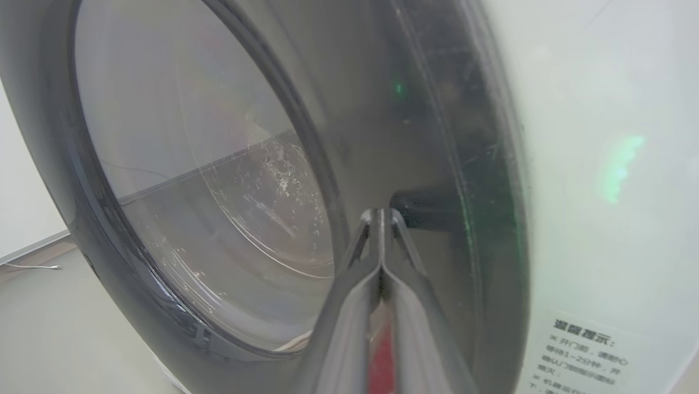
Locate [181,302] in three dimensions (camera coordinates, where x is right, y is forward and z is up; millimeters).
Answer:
(-160, 303, -100)

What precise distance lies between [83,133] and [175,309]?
0.176 metres

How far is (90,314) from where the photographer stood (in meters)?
0.709

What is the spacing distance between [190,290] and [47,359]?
572 mm

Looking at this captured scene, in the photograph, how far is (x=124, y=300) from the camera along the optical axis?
0.321 metres

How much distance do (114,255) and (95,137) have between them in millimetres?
114

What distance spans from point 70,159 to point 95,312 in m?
0.607

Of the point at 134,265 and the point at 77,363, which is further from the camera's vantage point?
the point at 77,363

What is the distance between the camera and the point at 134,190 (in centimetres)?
30.9

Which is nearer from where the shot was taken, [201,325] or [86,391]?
[201,325]

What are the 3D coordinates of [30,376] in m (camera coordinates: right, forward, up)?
(-0.593, 0.566, -0.331)

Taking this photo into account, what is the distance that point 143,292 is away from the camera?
312 mm

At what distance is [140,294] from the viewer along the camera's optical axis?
1.026 feet

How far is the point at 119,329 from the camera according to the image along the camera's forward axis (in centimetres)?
66.3

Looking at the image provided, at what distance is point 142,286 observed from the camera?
31.3 centimetres

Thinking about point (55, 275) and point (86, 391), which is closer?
point (86, 391)

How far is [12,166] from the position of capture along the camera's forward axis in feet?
2.540
